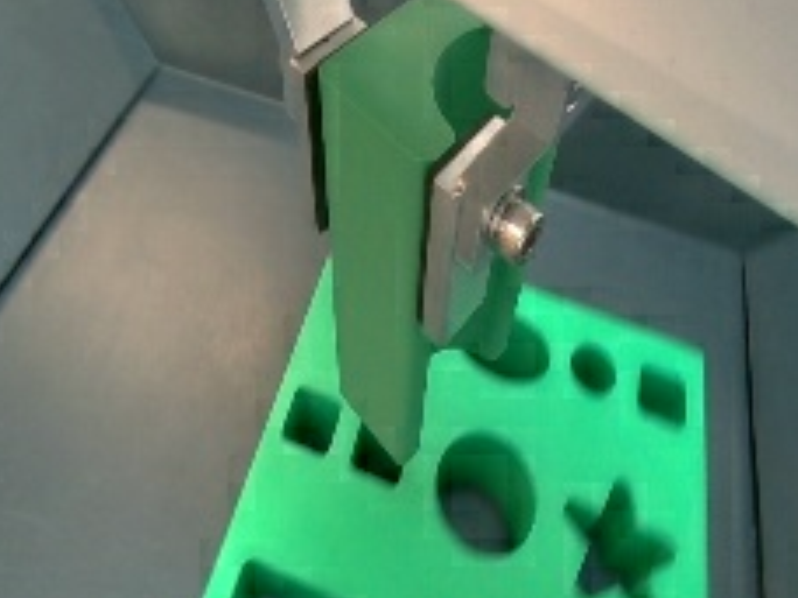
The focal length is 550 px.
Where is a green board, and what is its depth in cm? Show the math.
Position in the image: (537, 564)
Edge pixels: (231, 529), (704, 577)
Size in pixels = √((704 - 231)² + (577 - 529)²) = 475 px
True size ≈ 23.6 cm
Distance = focal length × true size / size in pixels = 550 × 23.6 / 475 = 27.3 cm
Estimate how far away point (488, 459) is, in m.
0.312
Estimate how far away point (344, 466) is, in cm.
28.8
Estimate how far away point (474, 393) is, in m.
0.309
